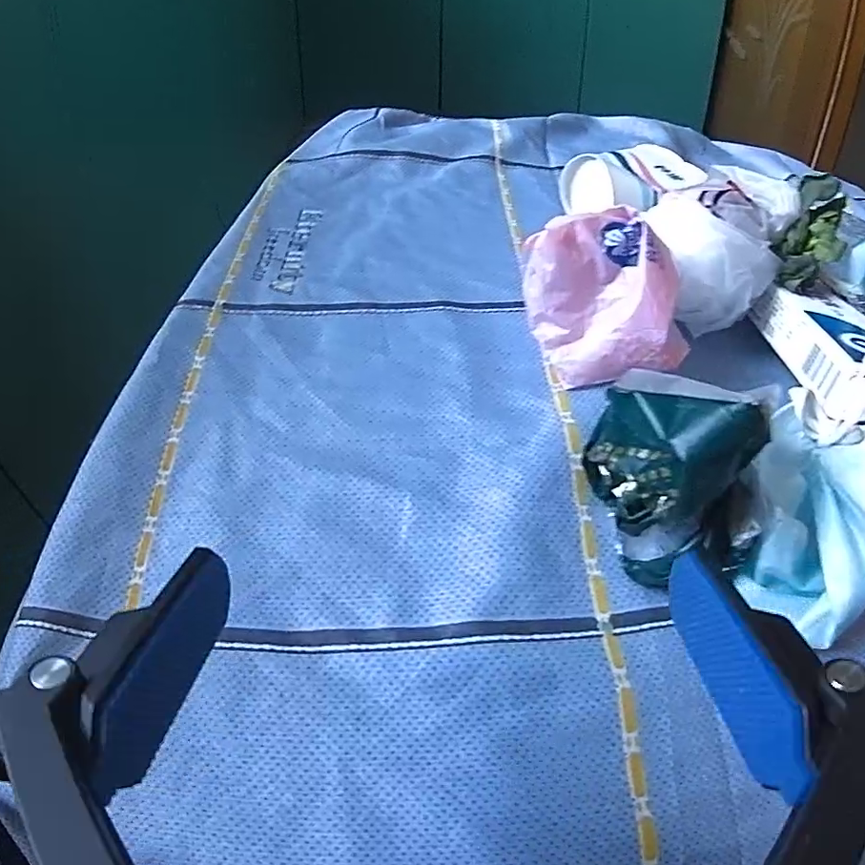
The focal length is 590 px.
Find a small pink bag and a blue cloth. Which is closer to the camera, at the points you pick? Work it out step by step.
Small pink bag: at (600, 278), depth ≈ 22.1 cm
Blue cloth: at (441, 739), depth ≈ 14.7 cm
Depths: 14.7 < 22.1
Closer to the camera: blue cloth
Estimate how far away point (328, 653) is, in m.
0.16
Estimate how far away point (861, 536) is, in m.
0.15
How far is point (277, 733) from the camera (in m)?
0.14
